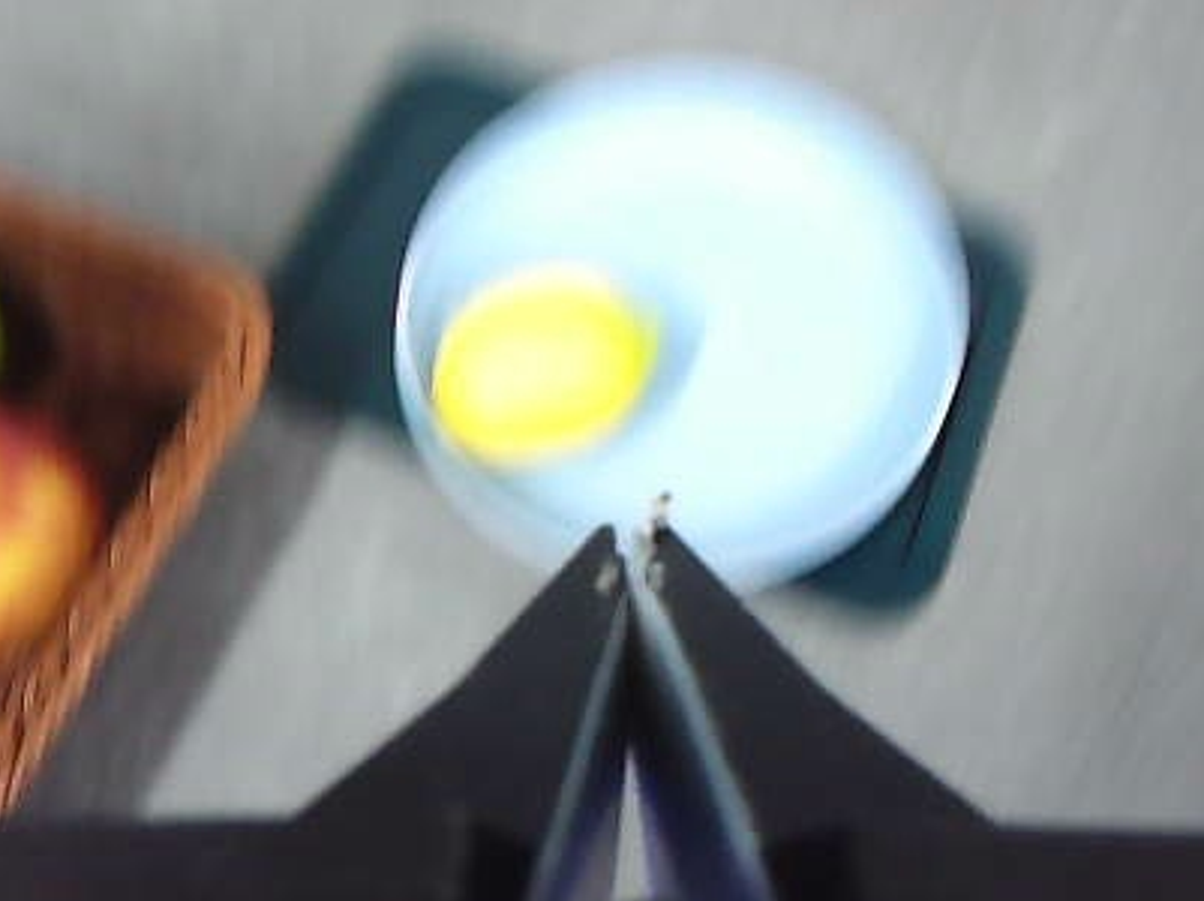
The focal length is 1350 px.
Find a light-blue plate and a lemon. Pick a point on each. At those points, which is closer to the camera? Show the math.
Light-blue plate: at (794, 250), depth: about 50.5 cm
Lemon: at (544, 361), depth: about 43.4 cm
Depths: 43.4 < 50.5
Closer to the camera: lemon
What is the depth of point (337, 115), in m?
0.56
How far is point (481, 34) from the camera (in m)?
0.58
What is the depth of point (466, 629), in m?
0.45
